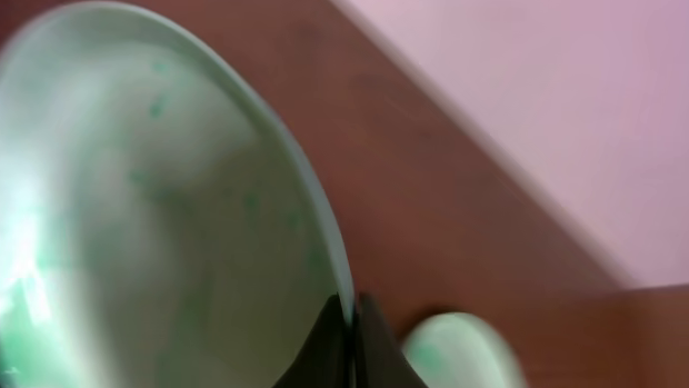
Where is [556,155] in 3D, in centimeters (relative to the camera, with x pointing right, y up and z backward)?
(35.0, 6.4, -59.2)

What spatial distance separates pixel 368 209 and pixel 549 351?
386 mm

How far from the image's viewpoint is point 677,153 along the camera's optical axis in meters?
0.534

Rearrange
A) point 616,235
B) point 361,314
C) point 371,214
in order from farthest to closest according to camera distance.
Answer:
point 616,235 → point 371,214 → point 361,314

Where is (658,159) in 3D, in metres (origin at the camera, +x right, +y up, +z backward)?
(0.483, 0.053, -0.548)

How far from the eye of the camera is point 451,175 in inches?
21.83

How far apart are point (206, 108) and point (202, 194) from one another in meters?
0.032

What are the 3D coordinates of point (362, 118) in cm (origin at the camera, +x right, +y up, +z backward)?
(2.4, 9.7, -46.4)

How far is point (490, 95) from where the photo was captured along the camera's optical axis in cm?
54.2

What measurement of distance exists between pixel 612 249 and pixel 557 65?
45.1cm

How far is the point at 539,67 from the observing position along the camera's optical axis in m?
0.491

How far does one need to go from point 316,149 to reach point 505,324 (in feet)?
1.170

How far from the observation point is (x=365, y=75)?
0.504 meters

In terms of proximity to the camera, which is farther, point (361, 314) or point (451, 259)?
point (451, 259)

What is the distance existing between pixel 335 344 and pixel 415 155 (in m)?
0.460

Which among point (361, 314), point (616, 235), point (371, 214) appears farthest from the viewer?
point (616, 235)

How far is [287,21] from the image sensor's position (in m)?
0.441

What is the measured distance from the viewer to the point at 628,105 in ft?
1.631

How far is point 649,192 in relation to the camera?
1.962 feet

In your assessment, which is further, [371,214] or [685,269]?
[685,269]

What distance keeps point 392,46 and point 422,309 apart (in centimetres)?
36.7

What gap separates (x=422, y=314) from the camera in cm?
39.9

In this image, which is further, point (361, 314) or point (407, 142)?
point (407, 142)
